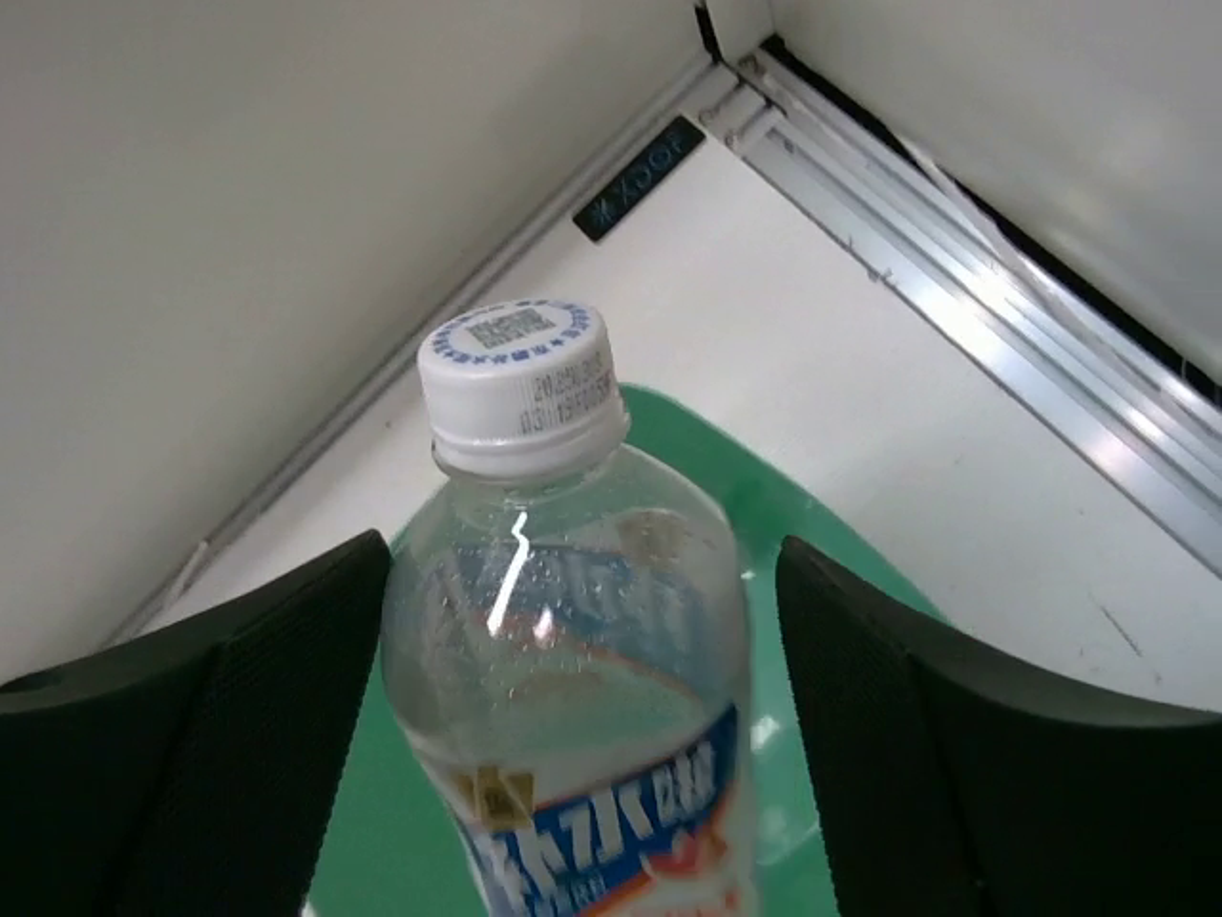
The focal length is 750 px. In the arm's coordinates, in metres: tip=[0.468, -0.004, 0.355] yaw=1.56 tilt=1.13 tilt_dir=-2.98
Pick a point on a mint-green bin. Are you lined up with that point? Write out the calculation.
Mint-green bin: at (392, 860)
Where the gripper would land if it went straight down: (579, 553)
Error right in the picture ≈ -0.122 m
Error up in the picture ≈ -0.100 m
Picture right, in the arm's axes = (cos(yaw), sin(yaw)) = (cos(1.56), sin(1.56)) = (0.011, 1.000)
Picture up, in the arm's axes = (-sin(yaw), cos(yaw)) = (-1.000, 0.011)
Move = error right × picture right + error up × picture up = -0.122 × (0.011, 1.000) + (-0.100) × (-1.000, 0.011) = (0.099, -0.123) m
Goal = tip + move = (0.468, -0.004) + (0.099, -0.123) = (0.567, -0.127) m
Distance to move = √(0.099² + (-0.123)²) = 0.158 m
Lined up (within 0.02 m)? 0.158 ≥ 0.02, so no
